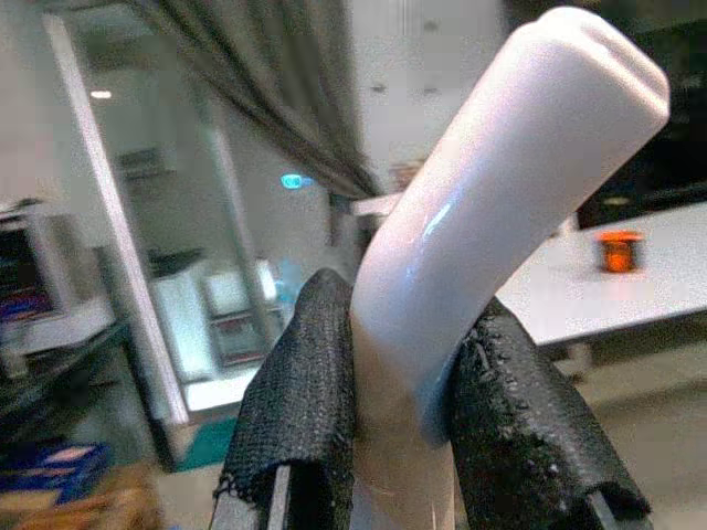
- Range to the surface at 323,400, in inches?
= 2.4
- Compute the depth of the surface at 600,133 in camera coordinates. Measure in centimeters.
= 6.2
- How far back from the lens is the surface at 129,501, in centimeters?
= 88.6
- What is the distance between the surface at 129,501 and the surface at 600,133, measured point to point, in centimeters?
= 107.7
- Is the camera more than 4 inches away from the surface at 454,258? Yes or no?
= no
